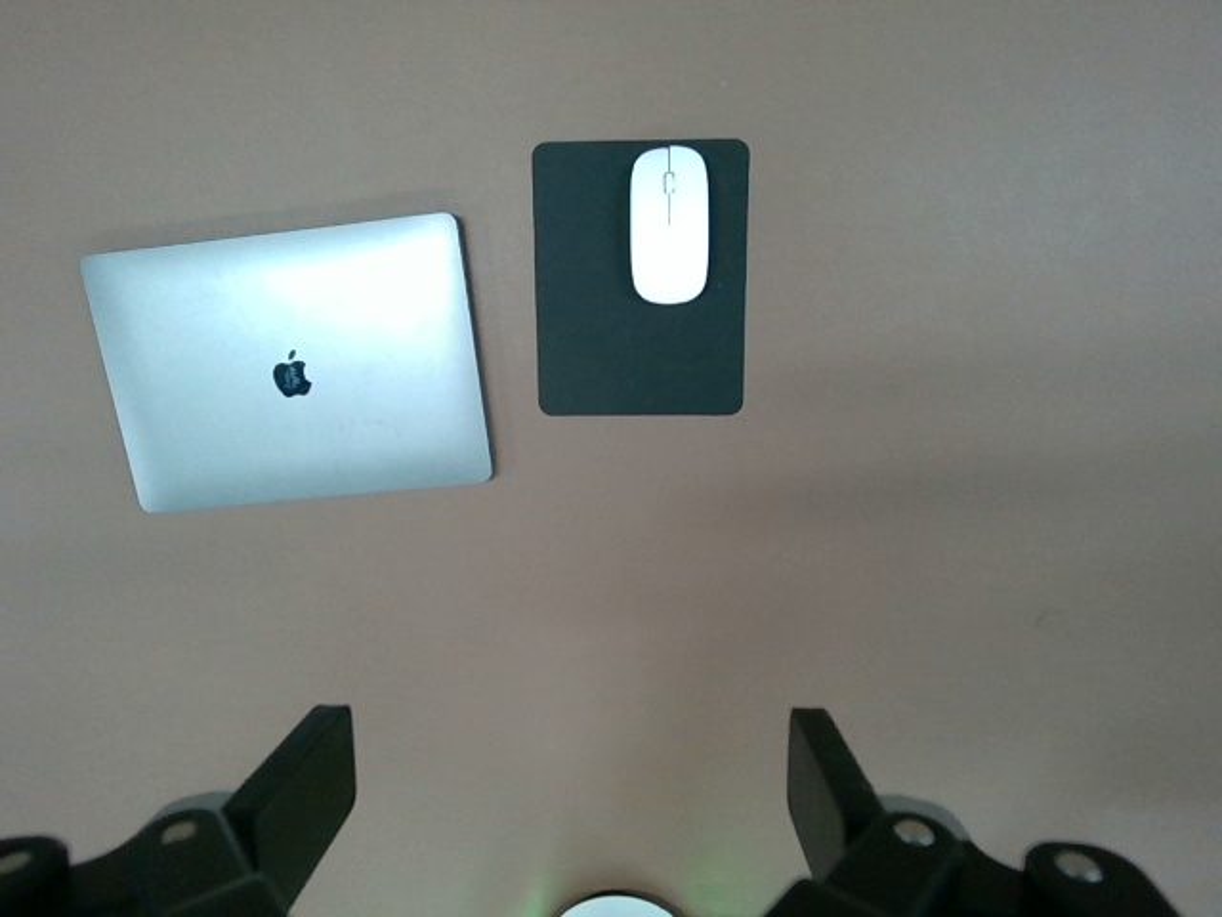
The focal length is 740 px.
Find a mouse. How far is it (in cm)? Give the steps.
Position in the image: (669, 209)
Edges: (670, 146), (670, 304)
Apparent span = 304 − 146 = 158 px
True span ≈ 11.4 cm
Distance = focal length × true span ÷ apparent span = 740 × 11.4 ÷ 158 = 53.4 cm
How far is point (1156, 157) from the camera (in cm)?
54.9
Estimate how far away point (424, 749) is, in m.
0.676
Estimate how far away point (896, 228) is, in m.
0.566
